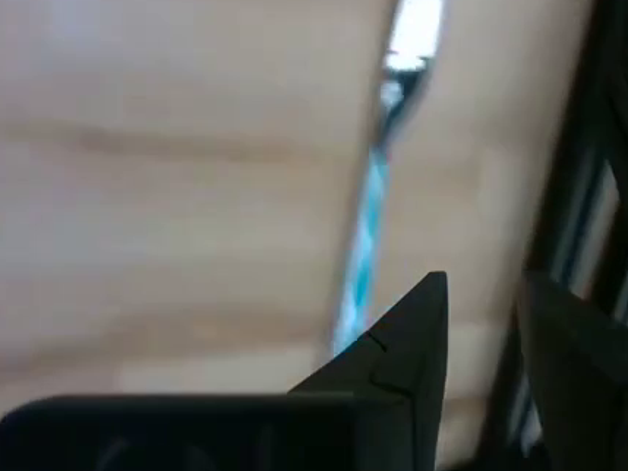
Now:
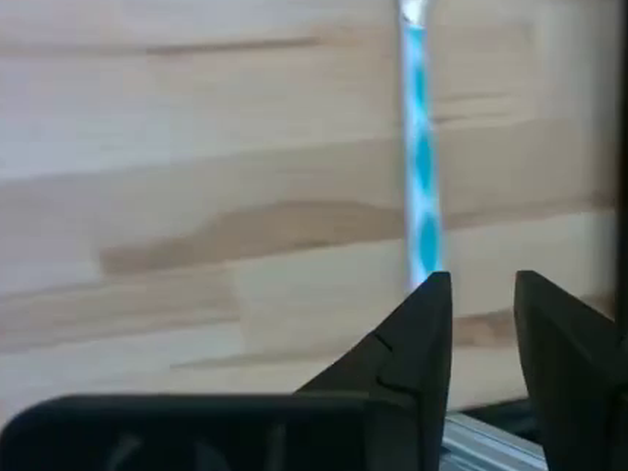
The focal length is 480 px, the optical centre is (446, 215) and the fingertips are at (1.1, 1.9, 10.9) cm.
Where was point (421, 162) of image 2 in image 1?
[355, 278]
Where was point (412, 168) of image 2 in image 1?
[346, 283]
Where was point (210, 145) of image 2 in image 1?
[135, 243]
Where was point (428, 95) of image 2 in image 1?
[379, 222]
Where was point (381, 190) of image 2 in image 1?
[311, 301]
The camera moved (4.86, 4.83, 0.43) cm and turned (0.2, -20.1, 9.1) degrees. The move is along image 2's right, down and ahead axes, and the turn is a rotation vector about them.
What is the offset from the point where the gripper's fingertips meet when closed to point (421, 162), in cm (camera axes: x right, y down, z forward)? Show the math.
Same point in image 1: (355, 278)
Lens distortion: small
With the camera's turn undone = (355, 278) rotated by (-0.2, 20.1, -9.1) degrees = (536, 280)
Shift in y = 280 - 162 = 118 px
Pixels from centre = 280 - 215 = 65 px
Depth = (focal length · move down - pixels from centre · move ahead) / shift = (480 · 4.83 - 65 · 0.43) / 118 = (2318.4 - 27.95) / 118 = 2290.45 / 118 = 19.4 cm
Right of the camera = (x - centre x) · depth / focal length = (421 - 446) · 19.4 / 480 = -1.0 cm
Down from the camera = (y - centre y) · depth / focal length = (162 - 215) · 19.4 / 480 = -2.1 cm
From the fingertips = (right, down, depth) - fingertips = (-1.0, -2.1, 19.4) - (1.1, 1.9, 10.9) = (-2.1, -4.0, 8.5) cm
Between the fingers? no
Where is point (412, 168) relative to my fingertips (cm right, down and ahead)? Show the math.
Same point in image 1: (346, 283)
Lens distortion: small
With the camera's turn undone = (346, 283) rotated by (-0.2, 20.1, -9.1) degrees = (528, 286)
Shift in y = 286 - 168 = 118 px
Pixels from centre = 286 - 215 = 71 px
Depth = (focal length · move down - pixels from centre · move ahead) / shift = (480 · 4.83 - 71 · 0.43) / 118 = (2318.4 - 30.53) / 118 = 2287.87 / 118 = 19.4 cm
Right of the camera = (x - centre x) · depth / focal length = (412 - 446) · 19.4 / 480 = -1.4 cm
Down from the camera = (y - centre y) · depth / focal length = (168 - 215) · 19.4 / 480 = -1.9 cm
From the fingertips = (right, down, depth) - fingertips = (-1.4, -1.9, 19.4) - (1.1, 1.9, 10.9) = (-2.5, -3.8, 8.5) cm
Between the fingers? no
